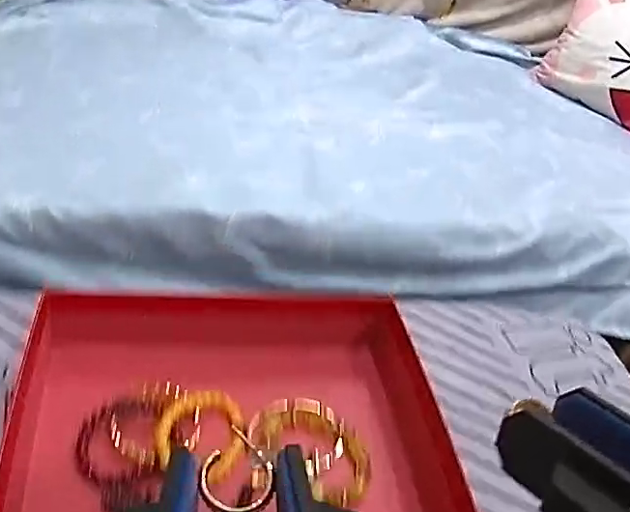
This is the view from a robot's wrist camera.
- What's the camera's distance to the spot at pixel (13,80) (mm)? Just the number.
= 693
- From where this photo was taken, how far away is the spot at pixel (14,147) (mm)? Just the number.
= 537
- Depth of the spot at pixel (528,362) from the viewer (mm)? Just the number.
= 459
